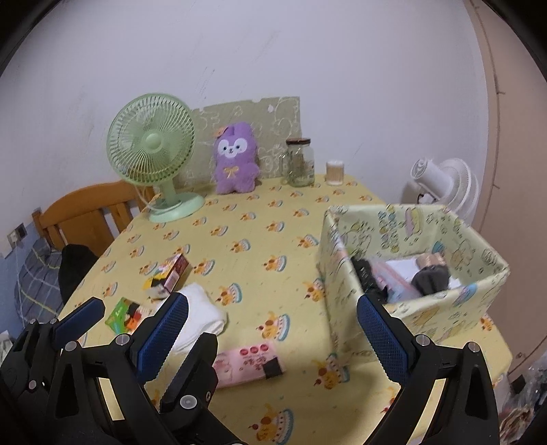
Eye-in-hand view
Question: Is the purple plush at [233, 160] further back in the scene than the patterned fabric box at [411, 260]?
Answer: yes

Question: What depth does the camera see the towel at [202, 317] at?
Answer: 21.3 centimetres

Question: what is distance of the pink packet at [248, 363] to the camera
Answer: 18.1 centimetres

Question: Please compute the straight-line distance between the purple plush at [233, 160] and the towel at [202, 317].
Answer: 47.6 centimetres

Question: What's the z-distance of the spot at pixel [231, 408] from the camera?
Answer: 14.5 centimetres

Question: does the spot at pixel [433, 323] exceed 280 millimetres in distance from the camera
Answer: no

